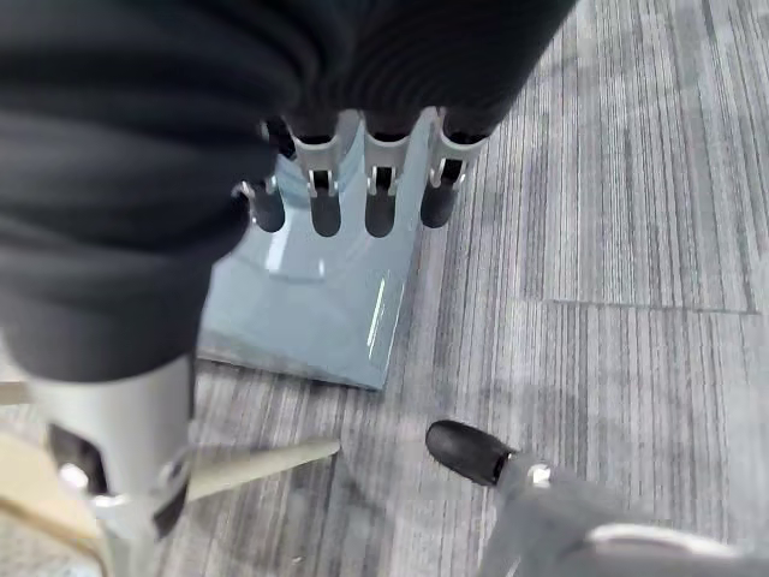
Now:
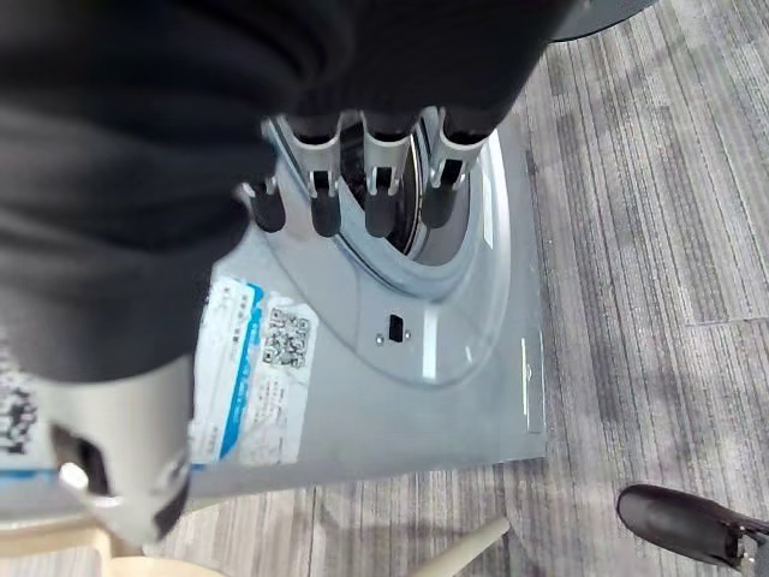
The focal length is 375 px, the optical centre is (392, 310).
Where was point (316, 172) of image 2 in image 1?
on the gripper
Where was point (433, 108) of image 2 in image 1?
on the gripper
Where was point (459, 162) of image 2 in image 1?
on the gripper
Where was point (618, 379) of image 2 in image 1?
on the gripper
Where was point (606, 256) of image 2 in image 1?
on the gripper
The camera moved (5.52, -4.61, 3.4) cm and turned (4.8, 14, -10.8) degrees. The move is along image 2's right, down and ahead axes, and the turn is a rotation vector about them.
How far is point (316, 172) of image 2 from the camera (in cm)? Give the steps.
In image 1: it moves with the camera, so can't triangulate
Depth ~ 13.7 cm
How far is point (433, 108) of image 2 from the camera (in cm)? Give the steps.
In image 1: it moves with the camera, so can't triangulate
Depth ~ 7.3 cm
